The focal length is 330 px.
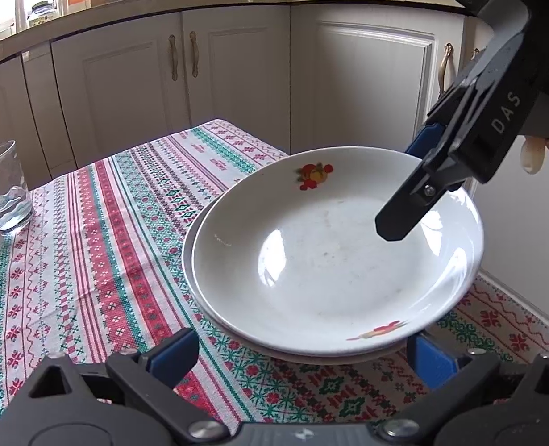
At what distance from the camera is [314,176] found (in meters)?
0.259

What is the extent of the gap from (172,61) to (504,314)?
0.990 metres

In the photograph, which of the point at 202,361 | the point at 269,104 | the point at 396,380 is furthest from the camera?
the point at 269,104

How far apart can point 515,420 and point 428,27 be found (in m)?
0.780

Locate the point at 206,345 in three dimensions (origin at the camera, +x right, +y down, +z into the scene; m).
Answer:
(-0.044, 0.076, 0.197)

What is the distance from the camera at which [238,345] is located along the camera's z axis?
19.6 cm

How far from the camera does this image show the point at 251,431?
56 mm

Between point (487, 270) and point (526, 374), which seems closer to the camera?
point (526, 374)

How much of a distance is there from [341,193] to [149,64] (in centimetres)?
84.7

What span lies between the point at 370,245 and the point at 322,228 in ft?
0.119

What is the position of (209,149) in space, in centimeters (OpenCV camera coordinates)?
(-9.2, -10.3, 45.2)

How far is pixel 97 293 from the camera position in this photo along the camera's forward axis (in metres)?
0.238

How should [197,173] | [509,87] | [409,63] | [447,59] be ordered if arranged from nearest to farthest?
1. [509,87]
2. [197,173]
3. [447,59]
4. [409,63]

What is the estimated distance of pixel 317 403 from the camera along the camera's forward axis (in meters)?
0.160

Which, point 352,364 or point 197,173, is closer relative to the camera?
point 352,364

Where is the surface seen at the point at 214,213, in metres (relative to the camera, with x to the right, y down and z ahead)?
(-0.040, -0.007, 0.220)

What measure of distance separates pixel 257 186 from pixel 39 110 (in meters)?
0.846

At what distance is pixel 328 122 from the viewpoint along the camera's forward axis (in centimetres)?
103.1

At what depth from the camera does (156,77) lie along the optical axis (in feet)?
2.865

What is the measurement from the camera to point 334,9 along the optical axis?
0.801 metres

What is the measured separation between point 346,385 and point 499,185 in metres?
0.667

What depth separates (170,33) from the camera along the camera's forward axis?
32.23 inches

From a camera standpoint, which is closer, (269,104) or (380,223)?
(380,223)
